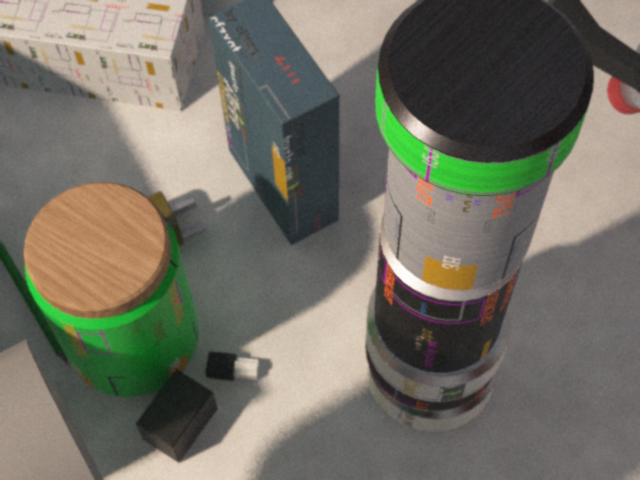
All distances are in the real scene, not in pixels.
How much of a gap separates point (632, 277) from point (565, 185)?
0.272 feet

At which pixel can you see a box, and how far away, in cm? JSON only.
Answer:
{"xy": [278, 116], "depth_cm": 69.1}

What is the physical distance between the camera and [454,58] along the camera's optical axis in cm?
46.4

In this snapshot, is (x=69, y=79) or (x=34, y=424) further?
(x=69, y=79)

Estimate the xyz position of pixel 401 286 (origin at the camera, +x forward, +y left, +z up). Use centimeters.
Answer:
(59.2, -4.1, -2.3)

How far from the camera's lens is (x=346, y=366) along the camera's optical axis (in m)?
0.789

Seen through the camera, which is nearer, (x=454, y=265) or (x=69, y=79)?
(x=454, y=265)

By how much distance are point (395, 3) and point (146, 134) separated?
0.728 ft

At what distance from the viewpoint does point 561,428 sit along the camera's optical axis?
0.768 meters

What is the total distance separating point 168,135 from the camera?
873 mm

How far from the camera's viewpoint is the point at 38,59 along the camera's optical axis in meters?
0.853

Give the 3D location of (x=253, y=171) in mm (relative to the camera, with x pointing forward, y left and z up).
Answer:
(824, 46, 48)

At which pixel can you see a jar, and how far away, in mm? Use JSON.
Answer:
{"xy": [112, 287], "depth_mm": 662}

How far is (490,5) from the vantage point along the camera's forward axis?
0.475 metres

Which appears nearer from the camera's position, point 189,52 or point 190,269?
point 190,269

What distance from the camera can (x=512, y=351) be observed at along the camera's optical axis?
0.793 metres

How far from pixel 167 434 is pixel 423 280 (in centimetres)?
23.8

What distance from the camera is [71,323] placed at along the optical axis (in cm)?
67.3
